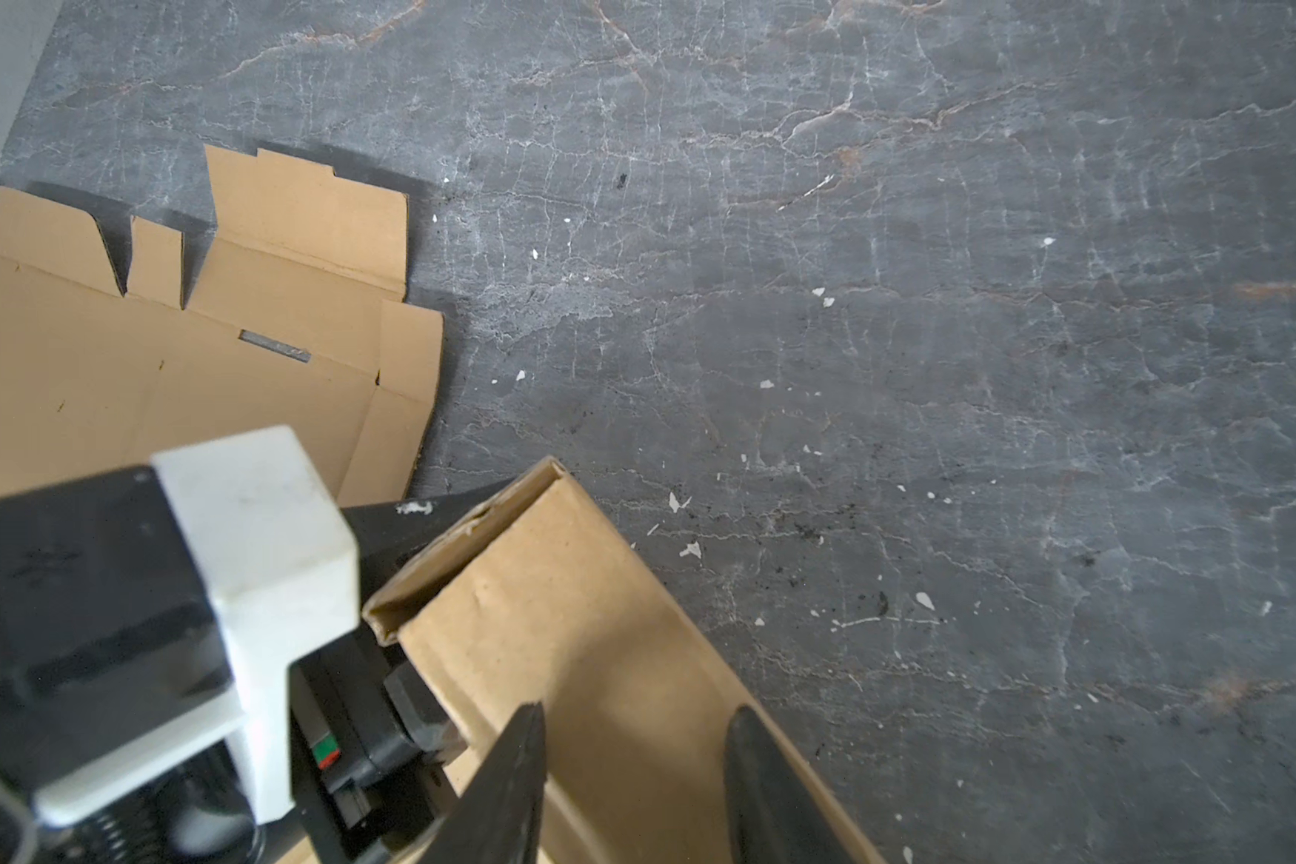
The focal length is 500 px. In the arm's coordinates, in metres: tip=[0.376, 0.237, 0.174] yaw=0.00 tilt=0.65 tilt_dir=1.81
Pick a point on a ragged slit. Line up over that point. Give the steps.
Ragged slit: at (252, 337)
Spot straight below the gripper: (628, 730)
Error right in the picture ≈ -0.277 m
Error up in the picture ≈ 0.153 m
Picture right, in the arm's axes = (cos(yaw), sin(yaw)) = (cos(0.00), sin(0.00)) = (1.000, 0.000)
Picture up, in the arm's axes = (-sin(yaw), cos(yaw)) = (0.000, 1.000)
Move = error right × picture right + error up × picture up = -0.277 × (1.000, 0.000) + 0.153 × (0.000, 1.000) = (-0.277, 0.153) m
Goal = tip + move = (0.376, 0.237) + (-0.277, 0.153) = (0.099, 0.390) m
Distance to move = √((-0.277)² + 0.153²) = 0.316 m
Lined up to begin with (within 0.02 m)? 0.316 ≥ 0.02, so no
